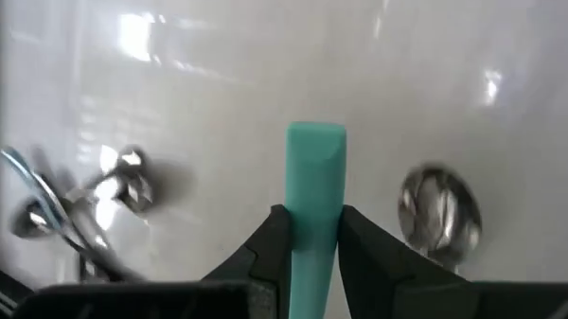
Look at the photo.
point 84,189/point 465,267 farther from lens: Point 84,189
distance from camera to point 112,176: 25.6 centimetres
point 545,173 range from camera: 14.5 centimetres
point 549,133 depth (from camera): 14.3 centimetres
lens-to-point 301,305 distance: 11.1 centimetres
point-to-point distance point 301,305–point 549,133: 14.0 centimetres
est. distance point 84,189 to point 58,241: 7.2 centimetres
